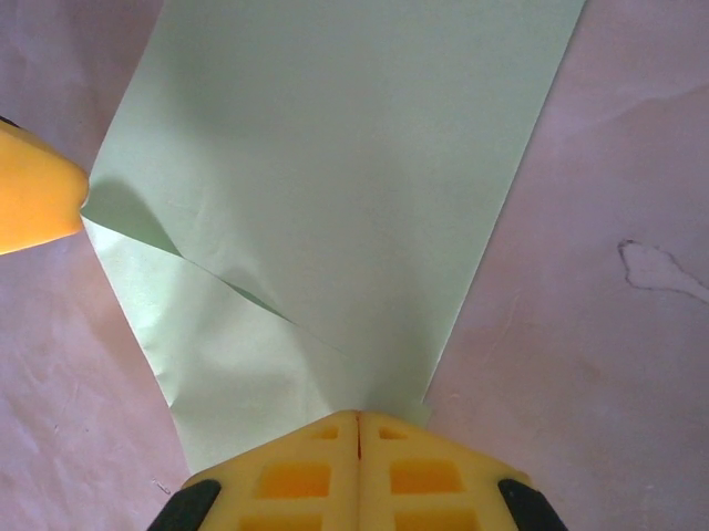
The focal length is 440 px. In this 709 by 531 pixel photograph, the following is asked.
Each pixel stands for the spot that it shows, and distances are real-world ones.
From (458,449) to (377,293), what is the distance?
3.4 cm

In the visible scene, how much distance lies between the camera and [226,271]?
0.361 feet

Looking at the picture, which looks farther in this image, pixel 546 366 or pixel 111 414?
pixel 111 414

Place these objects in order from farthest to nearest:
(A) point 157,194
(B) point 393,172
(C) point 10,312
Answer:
(C) point 10,312
(A) point 157,194
(B) point 393,172

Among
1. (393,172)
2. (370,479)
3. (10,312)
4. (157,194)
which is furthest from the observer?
(10,312)

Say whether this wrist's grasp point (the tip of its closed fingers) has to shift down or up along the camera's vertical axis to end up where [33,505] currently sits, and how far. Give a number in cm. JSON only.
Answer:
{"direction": "down", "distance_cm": 4.8}

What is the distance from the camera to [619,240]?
2.85 inches

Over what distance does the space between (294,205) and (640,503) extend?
0.286 feet

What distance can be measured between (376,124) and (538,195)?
36 mm

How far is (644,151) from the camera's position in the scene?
7.0cm

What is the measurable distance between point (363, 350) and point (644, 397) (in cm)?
5.2

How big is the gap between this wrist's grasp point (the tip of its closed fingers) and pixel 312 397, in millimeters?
14

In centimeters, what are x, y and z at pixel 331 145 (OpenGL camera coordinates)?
(-0.5, 2.7, -9.5)

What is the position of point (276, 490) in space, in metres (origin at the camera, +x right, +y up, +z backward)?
(-0.013, -0.036, -0.071)

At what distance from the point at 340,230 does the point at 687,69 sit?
66mm

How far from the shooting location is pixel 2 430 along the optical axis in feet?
0.53

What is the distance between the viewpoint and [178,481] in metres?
0.12

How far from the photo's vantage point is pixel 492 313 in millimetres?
82

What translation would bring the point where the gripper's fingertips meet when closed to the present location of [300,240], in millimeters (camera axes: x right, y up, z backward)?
(-13, 42, -6)

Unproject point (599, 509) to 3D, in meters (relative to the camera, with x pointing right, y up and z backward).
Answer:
(0.043, -0.042, -0.076)

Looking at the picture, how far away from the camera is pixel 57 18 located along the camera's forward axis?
135 mm

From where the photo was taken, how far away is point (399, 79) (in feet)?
0.29

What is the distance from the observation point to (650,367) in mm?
71

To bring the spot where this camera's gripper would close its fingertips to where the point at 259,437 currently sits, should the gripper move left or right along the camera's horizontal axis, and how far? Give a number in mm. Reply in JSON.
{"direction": "left", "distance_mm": 24}

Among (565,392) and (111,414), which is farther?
(111,414)

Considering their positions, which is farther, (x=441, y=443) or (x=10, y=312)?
(x=10, y=312)

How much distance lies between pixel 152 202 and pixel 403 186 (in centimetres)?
7.3
